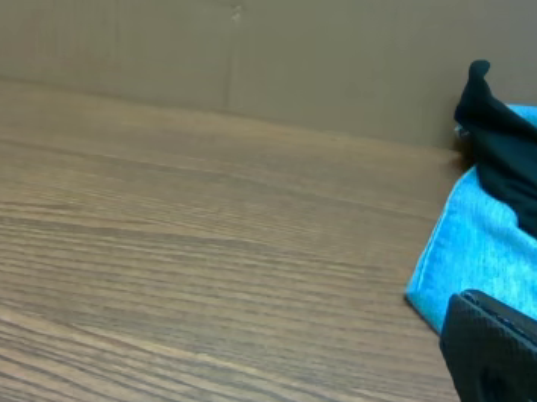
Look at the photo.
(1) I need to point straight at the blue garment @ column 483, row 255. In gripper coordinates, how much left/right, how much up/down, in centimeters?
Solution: Shift 22.2 centimetres to the right and 18.9 centimetres down.
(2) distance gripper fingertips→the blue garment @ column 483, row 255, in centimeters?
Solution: Distance is 38.9 centimetres.
